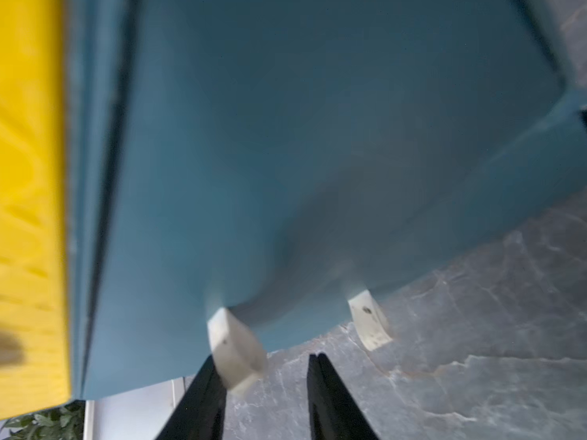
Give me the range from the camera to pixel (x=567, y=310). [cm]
11
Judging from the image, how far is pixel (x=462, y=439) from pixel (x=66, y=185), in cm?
18
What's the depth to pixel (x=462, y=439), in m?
0.13
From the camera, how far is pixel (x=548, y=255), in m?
0.11
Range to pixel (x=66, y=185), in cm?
4
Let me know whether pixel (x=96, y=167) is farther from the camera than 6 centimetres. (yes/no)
no
